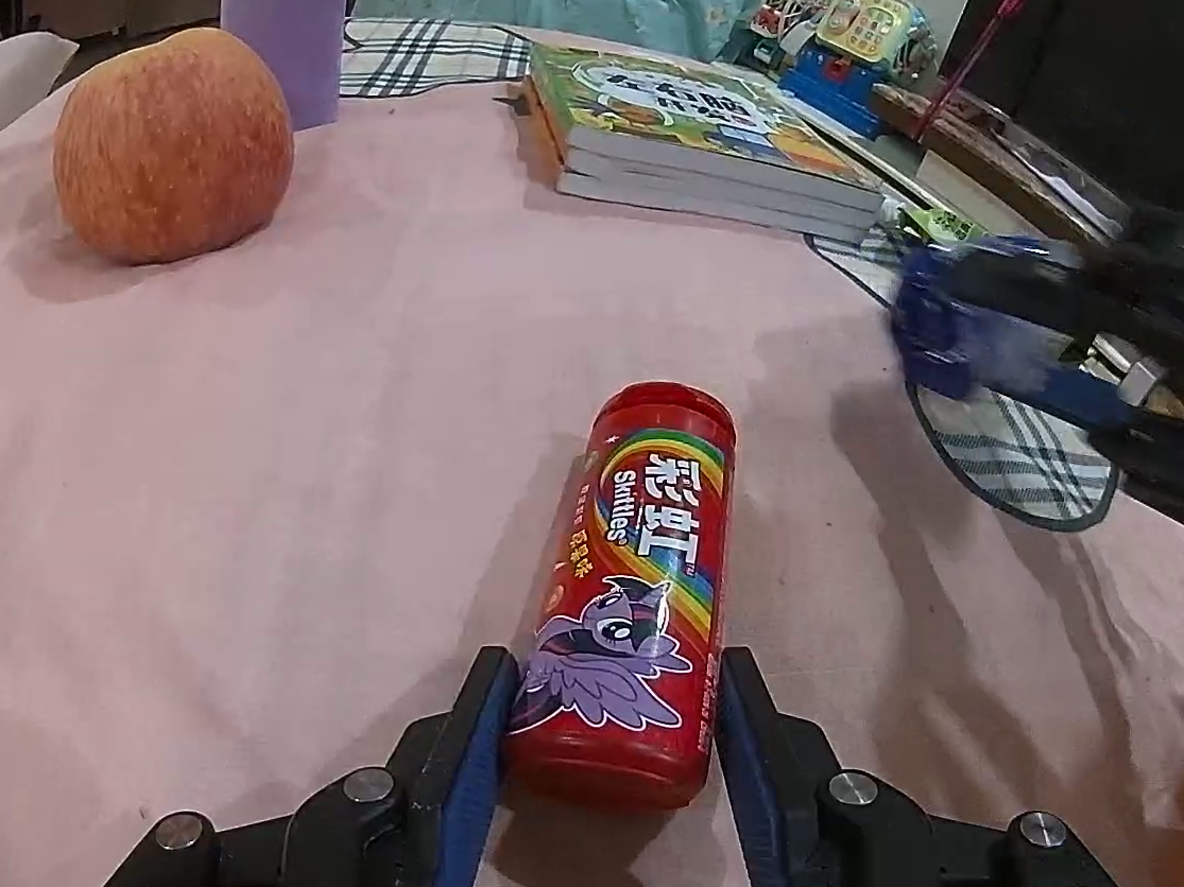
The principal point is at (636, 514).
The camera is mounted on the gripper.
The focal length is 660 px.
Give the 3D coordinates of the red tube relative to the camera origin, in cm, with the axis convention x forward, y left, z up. [9.6, -0.1, -3.2]
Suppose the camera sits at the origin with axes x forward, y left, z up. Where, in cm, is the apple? [15.0, 13.6, 10.7]
